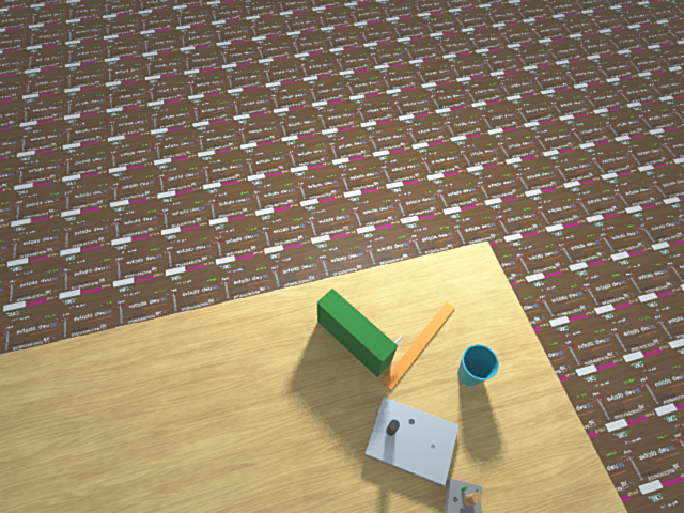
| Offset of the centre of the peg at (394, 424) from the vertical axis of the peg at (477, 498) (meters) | 0.18 |
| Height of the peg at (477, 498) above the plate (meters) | 0.06 |
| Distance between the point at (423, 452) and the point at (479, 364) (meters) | 0.22 |
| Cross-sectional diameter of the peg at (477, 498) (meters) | 0.02 |
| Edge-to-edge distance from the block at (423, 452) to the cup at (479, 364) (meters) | 0.09 |
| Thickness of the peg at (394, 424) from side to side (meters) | 0.02 |
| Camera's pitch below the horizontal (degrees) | 59 |
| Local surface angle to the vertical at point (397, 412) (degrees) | 90 |
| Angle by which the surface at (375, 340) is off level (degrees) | 0 |
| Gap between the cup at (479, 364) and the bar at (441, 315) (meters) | 0.08 |
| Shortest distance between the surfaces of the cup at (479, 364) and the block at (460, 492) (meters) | 0.19 |
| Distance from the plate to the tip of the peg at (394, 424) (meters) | 0.06 |
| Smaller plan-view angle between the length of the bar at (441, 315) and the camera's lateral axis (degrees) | 50 |
